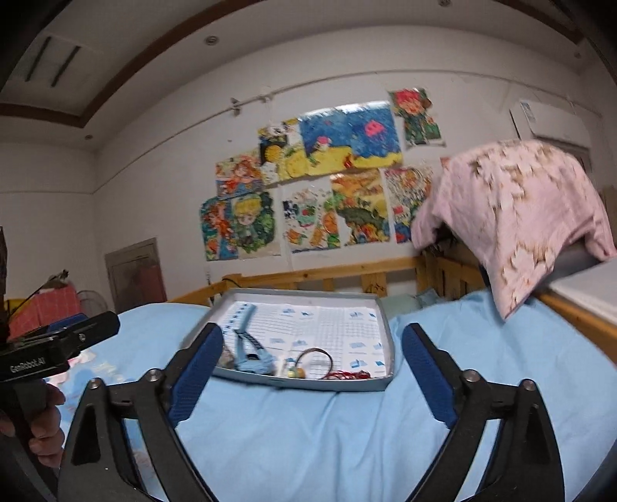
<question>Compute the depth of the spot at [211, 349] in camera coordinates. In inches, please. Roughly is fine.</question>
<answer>4 in.</answer>
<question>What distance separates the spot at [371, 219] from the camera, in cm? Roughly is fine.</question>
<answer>112 cm.</answer>
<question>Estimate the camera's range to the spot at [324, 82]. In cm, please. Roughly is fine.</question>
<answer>106 cm.</answer>
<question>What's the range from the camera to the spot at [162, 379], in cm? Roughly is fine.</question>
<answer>6 cm.</answer>
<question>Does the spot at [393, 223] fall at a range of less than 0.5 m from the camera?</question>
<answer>No.</answer>
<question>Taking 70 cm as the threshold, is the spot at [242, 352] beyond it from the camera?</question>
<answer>No.</answer>
